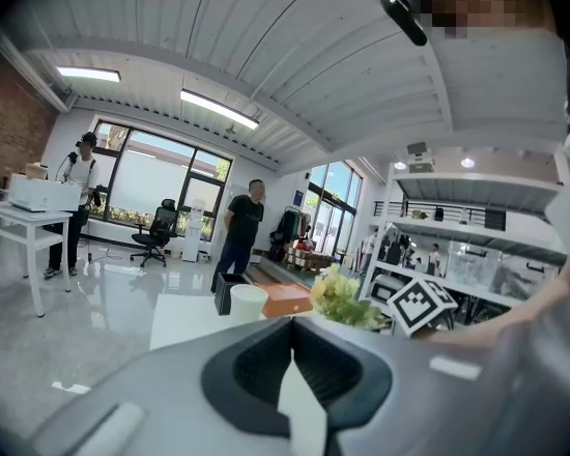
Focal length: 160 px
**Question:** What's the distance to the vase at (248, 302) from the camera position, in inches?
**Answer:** 8.2 inches

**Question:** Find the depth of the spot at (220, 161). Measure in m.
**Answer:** 3.632 metres

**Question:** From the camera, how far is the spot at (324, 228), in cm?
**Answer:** 555.7 centimetres

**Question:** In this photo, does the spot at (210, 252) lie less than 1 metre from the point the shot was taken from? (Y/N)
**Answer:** N

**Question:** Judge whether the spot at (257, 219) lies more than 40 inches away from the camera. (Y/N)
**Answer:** Y

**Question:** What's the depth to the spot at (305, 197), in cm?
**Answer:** 481.4 centimetres

